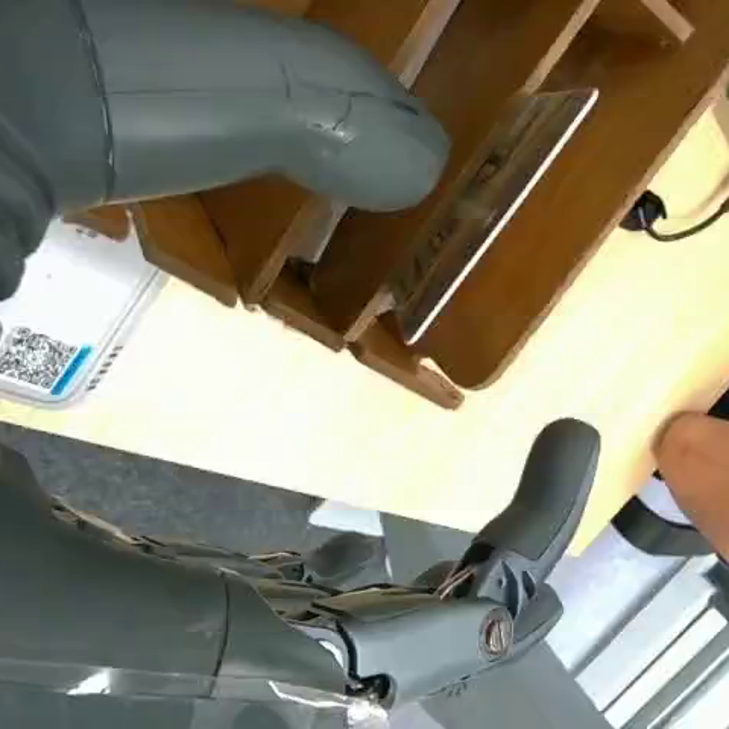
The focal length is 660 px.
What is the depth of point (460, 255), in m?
0.123
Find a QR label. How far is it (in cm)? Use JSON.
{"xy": [34, 359], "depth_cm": 21.4}
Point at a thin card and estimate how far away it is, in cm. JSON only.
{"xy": [488, 205], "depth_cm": 12.7}
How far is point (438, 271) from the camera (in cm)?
13.1
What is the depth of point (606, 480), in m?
0.539
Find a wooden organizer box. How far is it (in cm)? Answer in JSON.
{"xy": [555, 214], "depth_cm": 16.2}
